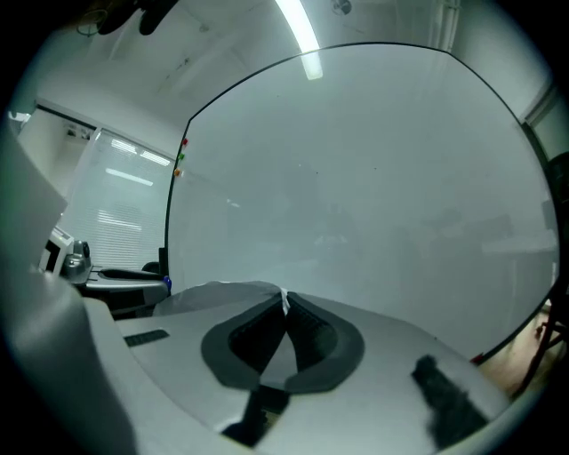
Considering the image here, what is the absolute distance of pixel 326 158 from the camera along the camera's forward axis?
0.180 m

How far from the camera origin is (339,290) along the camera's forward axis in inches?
5.97

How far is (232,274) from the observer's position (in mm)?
212

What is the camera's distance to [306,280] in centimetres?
16.8

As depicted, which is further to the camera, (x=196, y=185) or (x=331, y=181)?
(x=196, y=185)

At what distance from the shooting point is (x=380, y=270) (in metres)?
0.137

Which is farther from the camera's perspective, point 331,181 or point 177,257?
point 177,257

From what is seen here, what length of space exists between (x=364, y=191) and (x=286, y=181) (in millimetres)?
110

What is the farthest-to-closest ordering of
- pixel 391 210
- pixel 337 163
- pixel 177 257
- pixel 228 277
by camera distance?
pixel 177 257 > pixel 228 277 > pixel 337 163 > pixel 391 210

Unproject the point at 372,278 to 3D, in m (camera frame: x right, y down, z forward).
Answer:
(0.103, 0.062, 0.140)

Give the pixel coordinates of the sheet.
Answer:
[212,291]

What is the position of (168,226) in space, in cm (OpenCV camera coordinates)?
(-36.1, -0.2, 33.2)

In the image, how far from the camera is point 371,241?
0.479ft

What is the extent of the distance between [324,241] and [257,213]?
111 mm

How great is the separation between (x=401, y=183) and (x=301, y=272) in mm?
177

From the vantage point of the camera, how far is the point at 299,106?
0.704ft

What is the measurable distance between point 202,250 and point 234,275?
0.338 feet

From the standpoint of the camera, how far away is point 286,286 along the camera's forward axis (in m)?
0.177
